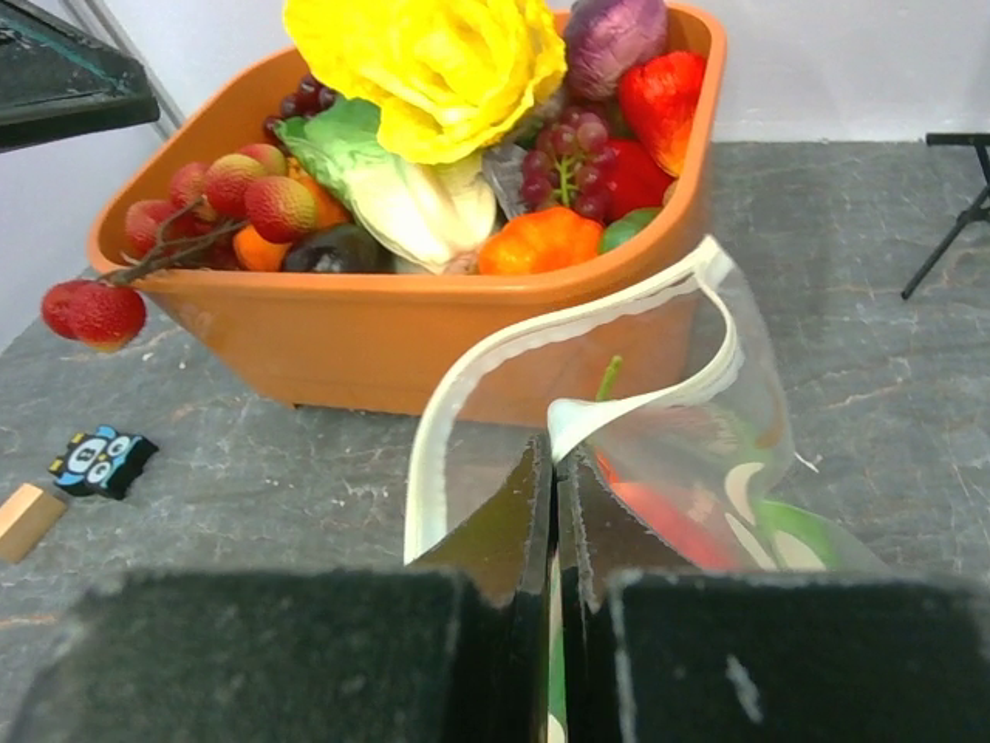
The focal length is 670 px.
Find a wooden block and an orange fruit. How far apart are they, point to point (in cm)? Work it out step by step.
Wooden block: pixel (13, 530), depth ~ 47.3 cm
Orange fruit: pixel (259, 254), depth ~ 40.3 cm
Gap across the image ~ 27.8 cm
Depth gap = 47.3 - 40.3 = 7.0 cm
Straight-line distance = sqrt(gap across the image**2 + depth gap**2) = sqrt(27.8**2 + 7.0**2) = 28.7 cm
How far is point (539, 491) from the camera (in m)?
0.108
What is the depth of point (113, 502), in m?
0.497
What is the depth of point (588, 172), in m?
0.399
